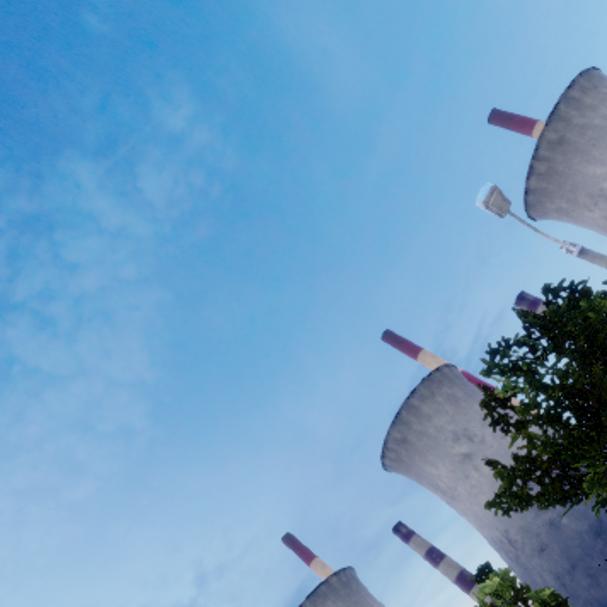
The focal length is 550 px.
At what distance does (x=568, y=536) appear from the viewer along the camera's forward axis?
71770mm

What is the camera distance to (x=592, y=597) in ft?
217

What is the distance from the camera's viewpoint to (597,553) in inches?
2666

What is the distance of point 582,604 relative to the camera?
6750cm

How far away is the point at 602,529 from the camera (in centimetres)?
6882
